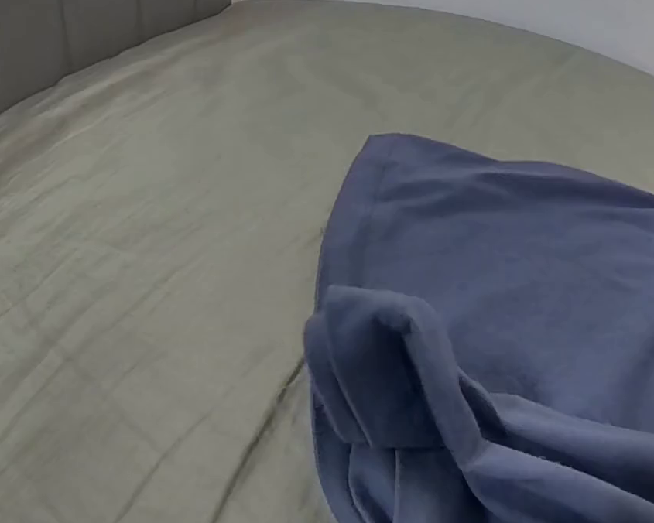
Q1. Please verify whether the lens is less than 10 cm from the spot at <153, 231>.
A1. no

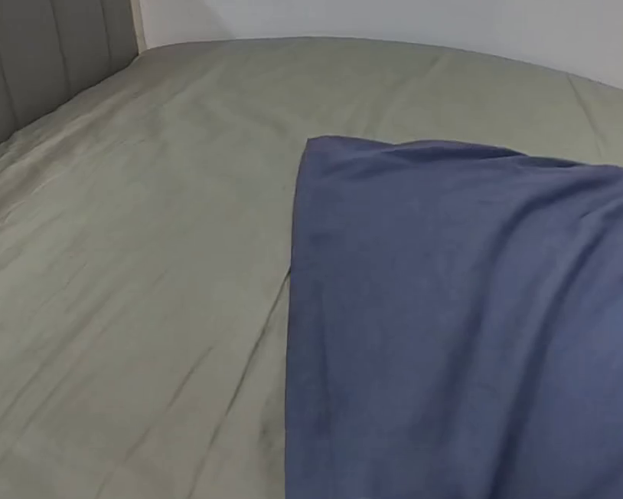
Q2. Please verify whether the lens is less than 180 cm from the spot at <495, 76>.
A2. yes

